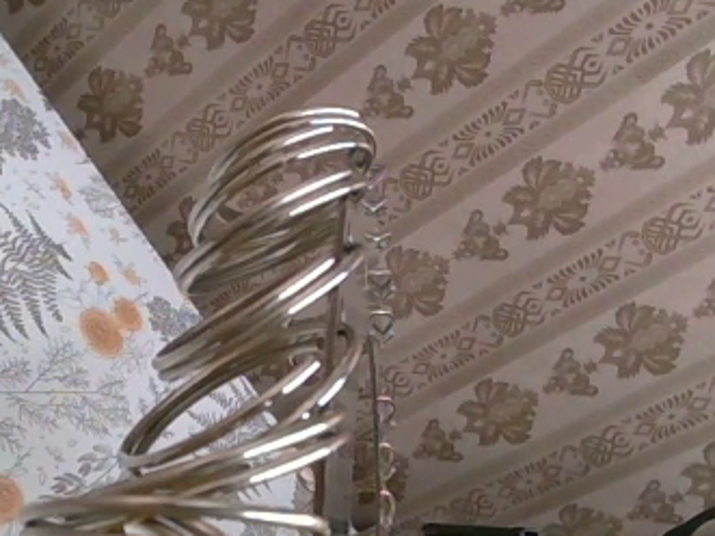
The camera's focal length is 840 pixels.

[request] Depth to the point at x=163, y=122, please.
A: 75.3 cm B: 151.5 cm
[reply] A: 75.3 cm
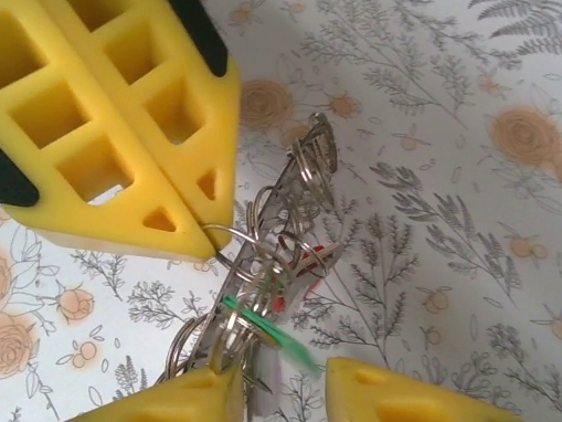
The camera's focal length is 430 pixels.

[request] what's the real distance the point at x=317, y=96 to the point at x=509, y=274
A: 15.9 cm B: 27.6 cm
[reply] A: 15.9 cm
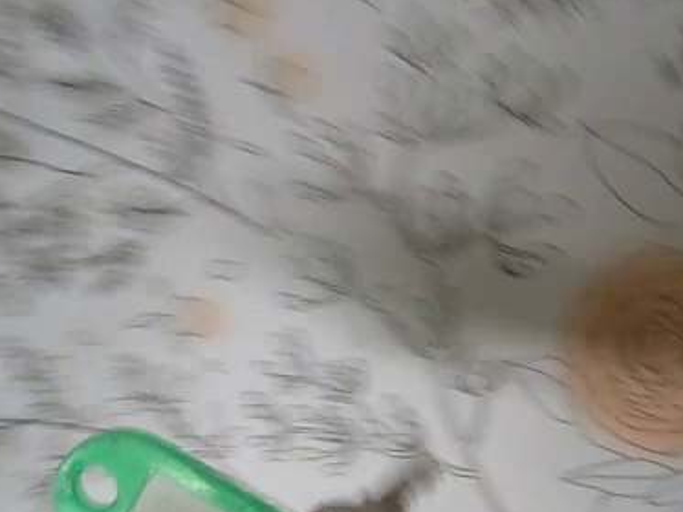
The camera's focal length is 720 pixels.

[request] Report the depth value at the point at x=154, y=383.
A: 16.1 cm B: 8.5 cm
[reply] A: 16.1 cm
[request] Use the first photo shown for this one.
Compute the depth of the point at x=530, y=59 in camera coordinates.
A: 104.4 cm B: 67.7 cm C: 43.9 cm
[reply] B: 67.7 cm
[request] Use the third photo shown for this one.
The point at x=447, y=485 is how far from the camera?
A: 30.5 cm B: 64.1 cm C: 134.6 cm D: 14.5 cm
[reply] D: 14.5 cm
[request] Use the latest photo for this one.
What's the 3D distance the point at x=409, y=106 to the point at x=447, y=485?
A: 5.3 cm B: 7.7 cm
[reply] B: 7.7 cm
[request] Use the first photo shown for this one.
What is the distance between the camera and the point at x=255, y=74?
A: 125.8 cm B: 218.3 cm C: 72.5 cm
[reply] C: 72.5 cm
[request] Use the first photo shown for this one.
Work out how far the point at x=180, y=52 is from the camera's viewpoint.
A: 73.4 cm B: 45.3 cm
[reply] A: 73.4 cm
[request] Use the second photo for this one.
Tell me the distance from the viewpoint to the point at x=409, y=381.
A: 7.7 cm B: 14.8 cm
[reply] A: 7.7 cm
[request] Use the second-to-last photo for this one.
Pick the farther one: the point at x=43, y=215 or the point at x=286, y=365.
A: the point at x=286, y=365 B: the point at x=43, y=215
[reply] A: the point at x=286, y=365
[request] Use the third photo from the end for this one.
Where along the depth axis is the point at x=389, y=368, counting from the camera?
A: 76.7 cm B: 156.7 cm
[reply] A: 76.7 cm
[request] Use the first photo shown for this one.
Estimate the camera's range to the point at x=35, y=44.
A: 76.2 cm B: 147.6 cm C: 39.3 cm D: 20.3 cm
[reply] A: 76.2 cm
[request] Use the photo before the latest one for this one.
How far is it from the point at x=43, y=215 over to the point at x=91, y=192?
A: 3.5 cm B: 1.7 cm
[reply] B: 1.7 cm
